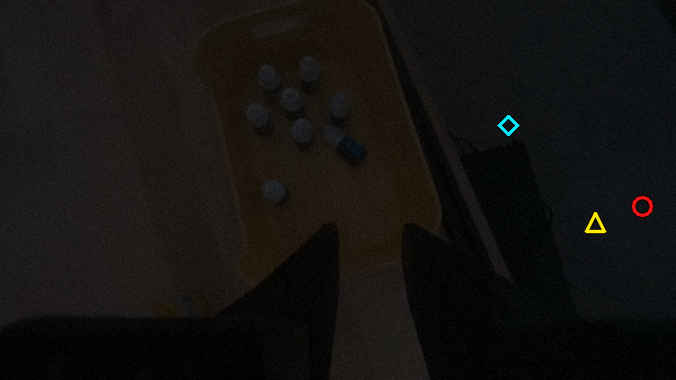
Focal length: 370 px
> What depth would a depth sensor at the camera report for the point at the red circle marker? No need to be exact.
It's roughly 117 cm from the lens.
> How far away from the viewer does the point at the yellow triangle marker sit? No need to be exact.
Approximately 116 cm.
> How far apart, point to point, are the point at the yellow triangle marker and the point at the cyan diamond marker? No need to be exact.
I get 40 cm.
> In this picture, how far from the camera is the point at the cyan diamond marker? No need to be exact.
I'd say 120 cm.
